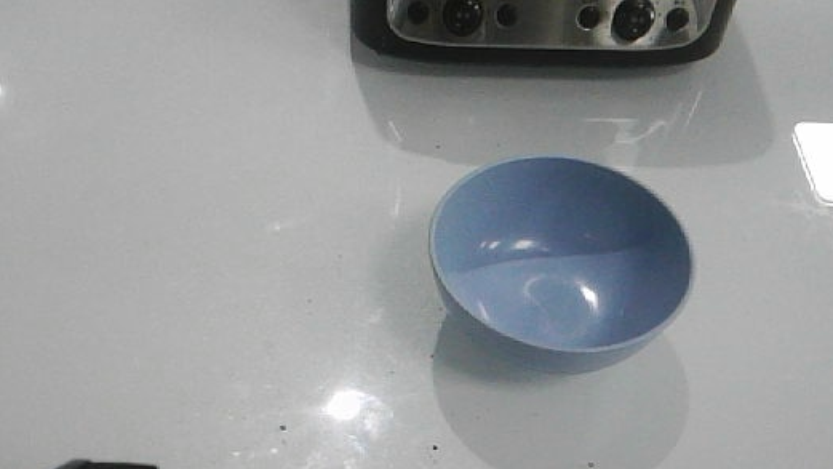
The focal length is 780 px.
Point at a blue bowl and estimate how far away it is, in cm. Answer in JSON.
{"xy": [561, 261], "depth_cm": 46.0}
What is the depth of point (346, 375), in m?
0.422
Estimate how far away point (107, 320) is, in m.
0.440
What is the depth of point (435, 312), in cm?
44.8
